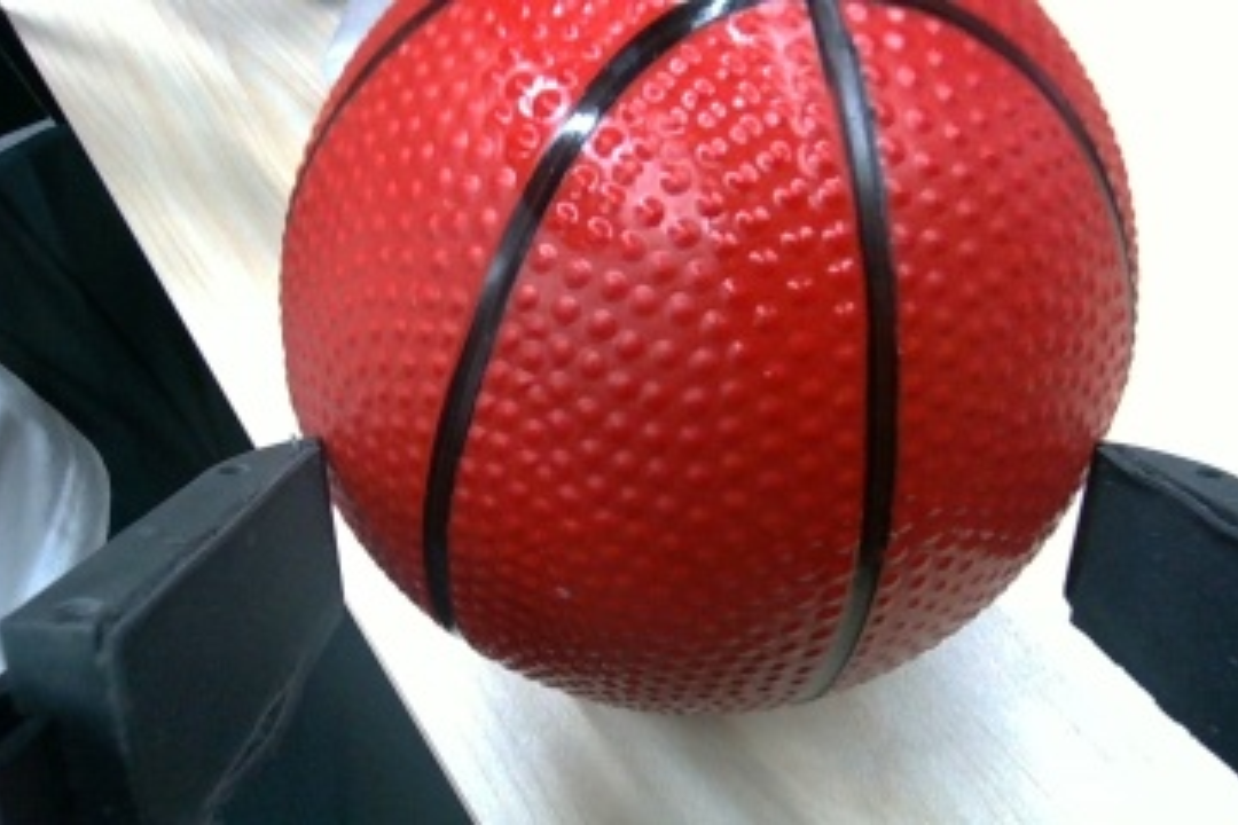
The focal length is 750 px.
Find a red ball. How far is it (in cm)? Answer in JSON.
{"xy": [713, 345], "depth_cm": 6.1}
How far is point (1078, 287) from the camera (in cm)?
6.9
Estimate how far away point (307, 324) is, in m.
0.079
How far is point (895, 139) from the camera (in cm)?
6.1
